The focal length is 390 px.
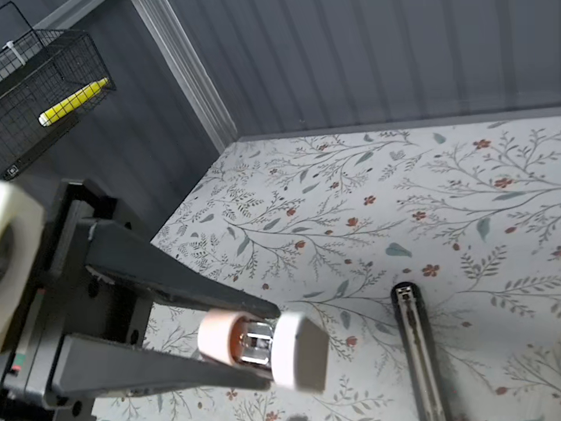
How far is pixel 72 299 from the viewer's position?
141 millimetres

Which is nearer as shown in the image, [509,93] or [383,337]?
[383,337]

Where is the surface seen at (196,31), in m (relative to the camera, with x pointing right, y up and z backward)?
(-0.172, 0.332, -0.781)

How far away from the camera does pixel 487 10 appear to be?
0.533 m

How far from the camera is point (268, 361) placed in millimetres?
141

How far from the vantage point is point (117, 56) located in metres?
0.720

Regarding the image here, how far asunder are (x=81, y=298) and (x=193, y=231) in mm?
552

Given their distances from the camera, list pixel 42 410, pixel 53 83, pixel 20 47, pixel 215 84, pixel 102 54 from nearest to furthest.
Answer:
pixel 42 410 → pixel 20 47 → pixel 53 83 → pixel 102 54 → pixel 215 84

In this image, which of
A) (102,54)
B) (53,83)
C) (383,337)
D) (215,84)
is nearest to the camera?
(383,337)

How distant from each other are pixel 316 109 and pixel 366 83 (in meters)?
0.117

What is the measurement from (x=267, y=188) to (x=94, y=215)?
1.706 feet

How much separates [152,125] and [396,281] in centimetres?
56.8

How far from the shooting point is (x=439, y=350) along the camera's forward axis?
1.240ft

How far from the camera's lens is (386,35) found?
609 mm

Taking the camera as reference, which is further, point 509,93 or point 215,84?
point 215,84

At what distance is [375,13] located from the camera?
0.594 metres

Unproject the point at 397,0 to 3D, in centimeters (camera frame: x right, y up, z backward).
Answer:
(14.8, 25.9, -57.0)

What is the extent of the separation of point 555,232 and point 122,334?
0.412 m

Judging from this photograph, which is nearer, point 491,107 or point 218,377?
point 218,377

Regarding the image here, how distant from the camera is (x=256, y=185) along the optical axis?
712 mm

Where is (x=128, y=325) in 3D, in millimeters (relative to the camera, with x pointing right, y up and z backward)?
(-76, -53, -181)

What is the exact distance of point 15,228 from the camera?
93mm

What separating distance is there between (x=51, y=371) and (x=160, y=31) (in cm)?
77.5
